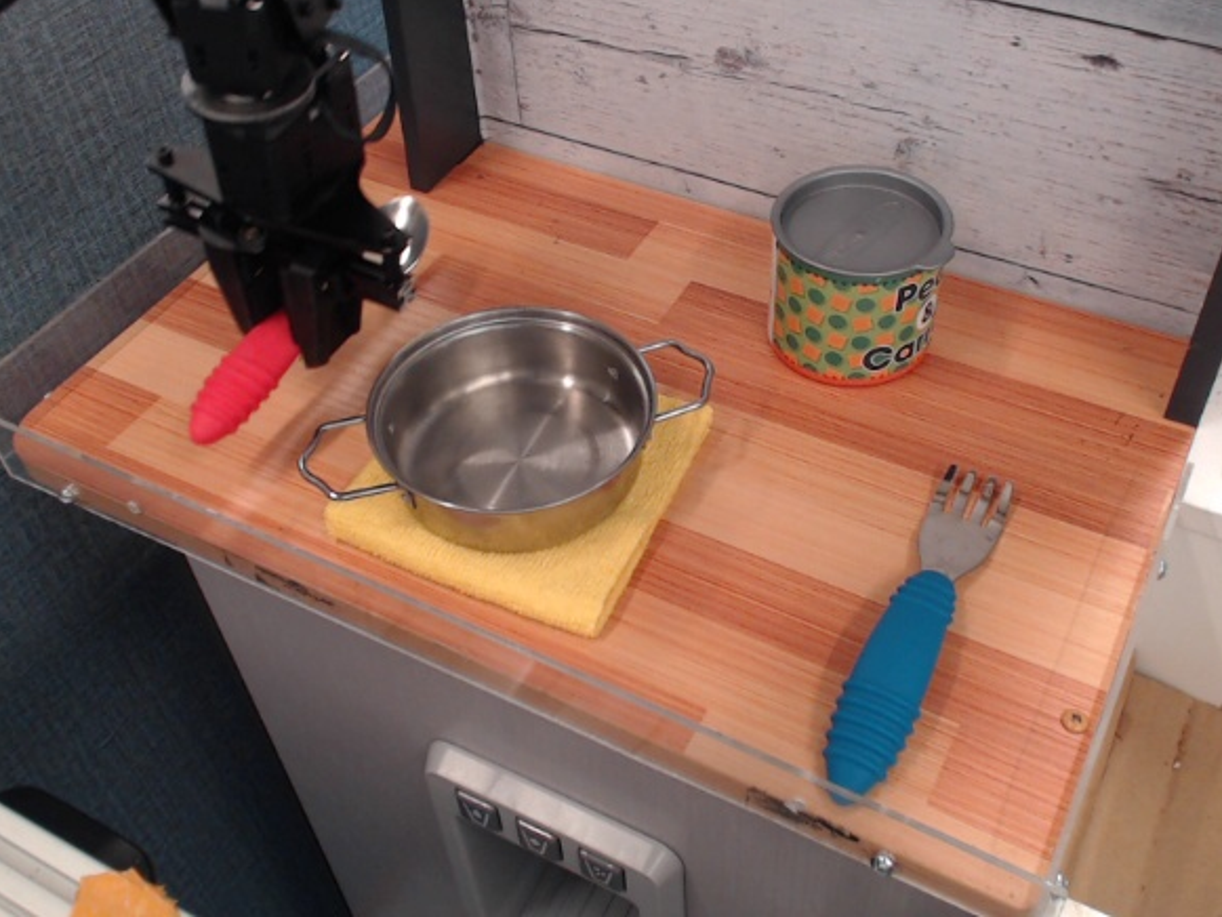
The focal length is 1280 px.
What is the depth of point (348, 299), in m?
0.473
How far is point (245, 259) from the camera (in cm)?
45.5
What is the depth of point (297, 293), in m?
0.444
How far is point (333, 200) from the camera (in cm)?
43.7
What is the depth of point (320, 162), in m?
0.432
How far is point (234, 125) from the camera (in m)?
0.394
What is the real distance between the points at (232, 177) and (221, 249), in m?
0.033
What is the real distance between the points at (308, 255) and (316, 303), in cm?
1.7
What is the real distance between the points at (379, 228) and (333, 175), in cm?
3.0
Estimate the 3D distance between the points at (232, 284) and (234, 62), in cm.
9.6
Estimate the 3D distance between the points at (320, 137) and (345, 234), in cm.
3.4
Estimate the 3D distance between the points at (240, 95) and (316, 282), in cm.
6.8
